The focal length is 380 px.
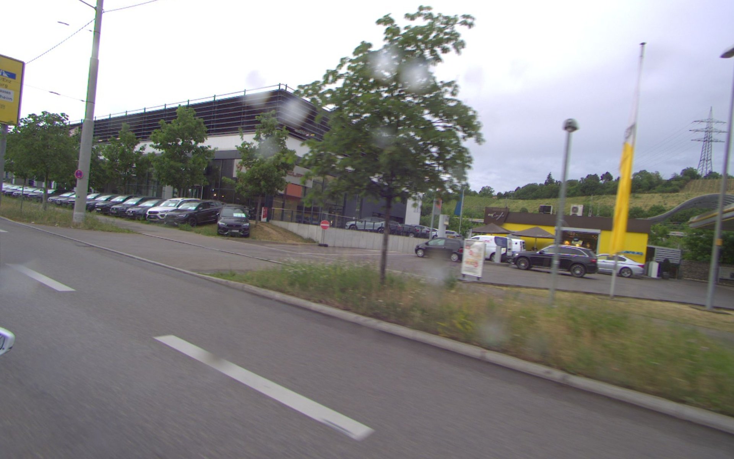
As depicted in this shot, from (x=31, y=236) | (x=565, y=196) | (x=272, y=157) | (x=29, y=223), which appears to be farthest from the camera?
(x=272, y=157)

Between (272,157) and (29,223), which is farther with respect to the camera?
(272,157)

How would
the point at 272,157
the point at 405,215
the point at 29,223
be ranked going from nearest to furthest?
the point at 29,223 < the point at 272,157 < the point at 405,215

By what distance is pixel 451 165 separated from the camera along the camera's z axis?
773cm

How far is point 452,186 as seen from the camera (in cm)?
938

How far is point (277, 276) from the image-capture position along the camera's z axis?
921 cm

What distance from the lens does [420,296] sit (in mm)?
7608

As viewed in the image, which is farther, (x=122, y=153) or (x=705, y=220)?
(x=122, y=153)

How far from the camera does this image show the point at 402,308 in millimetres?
7095

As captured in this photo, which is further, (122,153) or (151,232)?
(122,153)

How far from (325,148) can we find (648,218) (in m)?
30.1

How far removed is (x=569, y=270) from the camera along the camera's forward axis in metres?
21.0

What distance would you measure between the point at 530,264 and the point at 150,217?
963 inches

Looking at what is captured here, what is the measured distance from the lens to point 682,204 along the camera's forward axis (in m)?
27.6

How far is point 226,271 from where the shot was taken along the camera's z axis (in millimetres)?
9913

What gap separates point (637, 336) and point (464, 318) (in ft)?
8.83

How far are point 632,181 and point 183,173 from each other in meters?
29.8

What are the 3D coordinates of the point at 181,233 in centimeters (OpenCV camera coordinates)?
(-1048, -37, 2115)

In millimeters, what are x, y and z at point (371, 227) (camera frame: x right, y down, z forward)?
(237, -1054, 33843)

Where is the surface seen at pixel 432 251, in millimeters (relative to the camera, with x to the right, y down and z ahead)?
(4040, 743, 23984)

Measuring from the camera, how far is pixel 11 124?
22.5 m

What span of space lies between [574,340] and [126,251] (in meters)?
13.2

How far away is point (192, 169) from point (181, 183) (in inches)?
55.7
